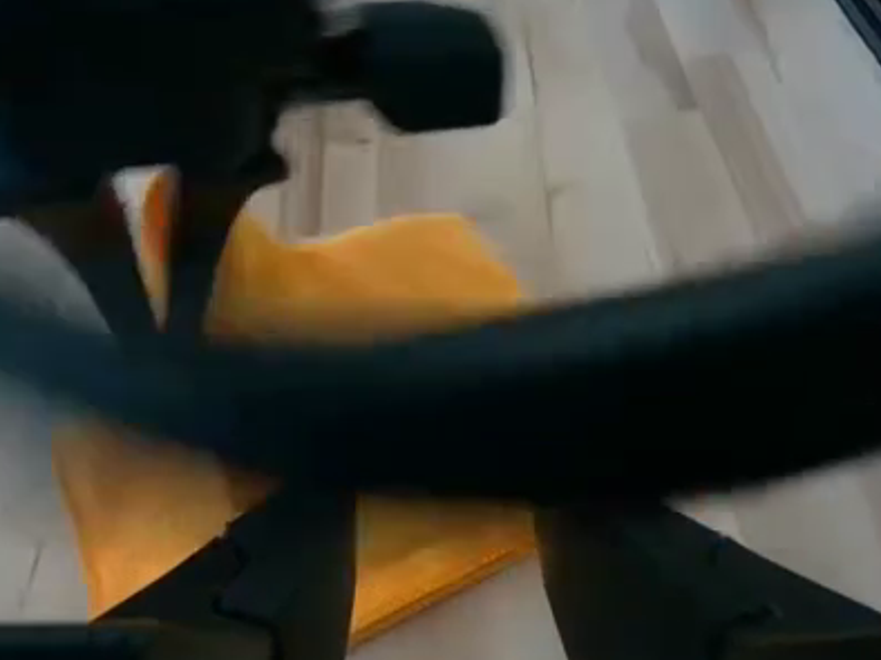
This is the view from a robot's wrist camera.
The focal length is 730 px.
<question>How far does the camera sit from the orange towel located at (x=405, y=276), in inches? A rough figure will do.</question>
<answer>13</answer>
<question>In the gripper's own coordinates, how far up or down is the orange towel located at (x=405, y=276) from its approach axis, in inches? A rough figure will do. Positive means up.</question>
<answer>-1</answer>
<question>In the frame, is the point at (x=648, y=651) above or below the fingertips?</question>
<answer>below</answer>
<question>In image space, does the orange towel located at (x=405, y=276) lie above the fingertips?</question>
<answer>yes</answer>
